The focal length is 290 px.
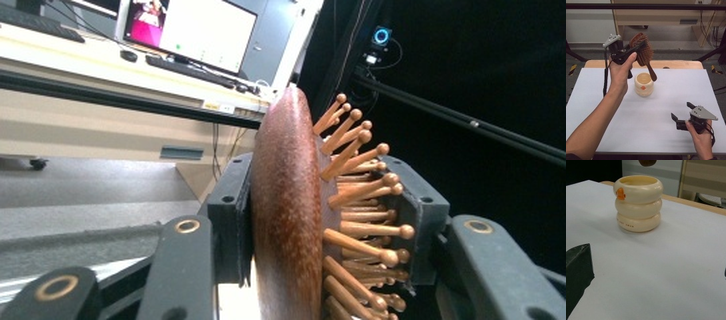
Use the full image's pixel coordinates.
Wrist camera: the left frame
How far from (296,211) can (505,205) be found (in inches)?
45.45

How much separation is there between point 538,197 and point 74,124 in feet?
5.346

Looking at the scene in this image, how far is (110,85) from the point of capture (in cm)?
108.0

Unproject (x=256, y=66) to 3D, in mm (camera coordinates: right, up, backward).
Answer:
(-411, 1473, -4592)

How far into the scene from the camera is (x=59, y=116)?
1.087 m

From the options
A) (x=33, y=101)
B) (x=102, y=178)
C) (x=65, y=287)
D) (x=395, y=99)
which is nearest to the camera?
(x=65, y=287)

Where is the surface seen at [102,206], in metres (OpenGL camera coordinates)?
(-0.893, -0.230, -1.449)

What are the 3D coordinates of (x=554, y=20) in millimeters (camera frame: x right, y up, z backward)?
(820, 422, -875)

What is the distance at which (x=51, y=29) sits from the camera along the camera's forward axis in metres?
1.144

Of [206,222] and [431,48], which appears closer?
[206,222]

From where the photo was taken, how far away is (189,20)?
57.74 inches

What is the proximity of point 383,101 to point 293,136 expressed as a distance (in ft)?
4.456

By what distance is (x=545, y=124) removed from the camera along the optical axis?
0.869 metres

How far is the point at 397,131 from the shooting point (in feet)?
4.200

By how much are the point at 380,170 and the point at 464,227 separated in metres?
0.043

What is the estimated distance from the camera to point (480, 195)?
1.013 metres

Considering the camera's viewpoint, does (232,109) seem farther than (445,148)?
Yes

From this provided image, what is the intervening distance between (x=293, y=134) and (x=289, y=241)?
30 mm

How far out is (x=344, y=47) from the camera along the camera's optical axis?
4.157ft

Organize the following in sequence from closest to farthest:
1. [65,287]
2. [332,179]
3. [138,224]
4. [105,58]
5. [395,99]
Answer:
1. [65,287]
2. [332,179]
3. [105,58]
4. [395,99]
5. [138,224]

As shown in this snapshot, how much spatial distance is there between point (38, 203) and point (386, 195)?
166.7 cm

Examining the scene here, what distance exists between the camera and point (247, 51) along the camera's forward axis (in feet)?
5.549

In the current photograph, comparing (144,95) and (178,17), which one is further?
(178,17)
